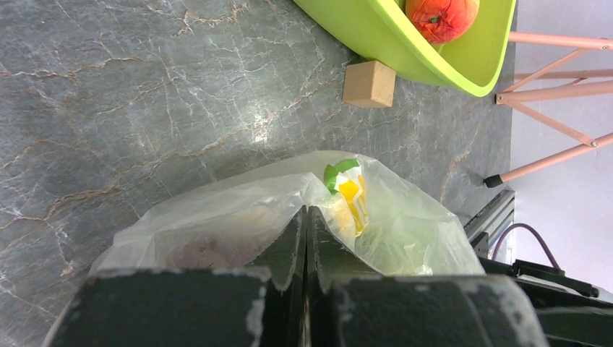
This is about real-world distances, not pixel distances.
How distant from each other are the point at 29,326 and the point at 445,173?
0.424 meters

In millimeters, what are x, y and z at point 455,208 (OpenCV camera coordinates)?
(213, 50, 462)

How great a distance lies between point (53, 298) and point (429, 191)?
37.0cm

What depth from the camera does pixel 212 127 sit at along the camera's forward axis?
0.184 meters

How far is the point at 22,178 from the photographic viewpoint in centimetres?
12.8

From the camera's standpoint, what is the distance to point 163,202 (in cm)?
16.8

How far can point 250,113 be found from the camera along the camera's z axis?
0.200 m

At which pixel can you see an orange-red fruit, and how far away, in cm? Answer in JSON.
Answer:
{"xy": [441, 14], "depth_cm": 27.4}

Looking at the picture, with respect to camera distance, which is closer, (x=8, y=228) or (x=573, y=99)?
(x=8, y=228)

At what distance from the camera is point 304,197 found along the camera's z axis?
0.524ft

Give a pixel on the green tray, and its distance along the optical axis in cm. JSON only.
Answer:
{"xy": [376, 36], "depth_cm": 19.8}

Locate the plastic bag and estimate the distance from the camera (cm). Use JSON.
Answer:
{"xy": [238, 206], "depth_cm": 16.3}

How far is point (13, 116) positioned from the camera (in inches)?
4.88

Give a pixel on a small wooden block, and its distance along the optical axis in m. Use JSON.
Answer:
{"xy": [370, 83], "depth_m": 0.240}

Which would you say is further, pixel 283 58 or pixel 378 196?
pixel 283 58

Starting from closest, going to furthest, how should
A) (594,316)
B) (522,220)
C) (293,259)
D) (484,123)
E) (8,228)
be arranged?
1. (293,259)
2. (8,228)
3. (594,316)
4. (484,123)
5. (522,220)

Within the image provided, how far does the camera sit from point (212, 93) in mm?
181

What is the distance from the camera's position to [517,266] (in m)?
0.439

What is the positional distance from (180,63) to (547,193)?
0.762 metres

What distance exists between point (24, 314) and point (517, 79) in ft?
2.452

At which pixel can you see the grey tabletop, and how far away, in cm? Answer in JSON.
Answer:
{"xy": [108, 94], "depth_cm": 14.6}

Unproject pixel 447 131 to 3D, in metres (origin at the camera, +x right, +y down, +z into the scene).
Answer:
(0.180, -0.058, 0.413)
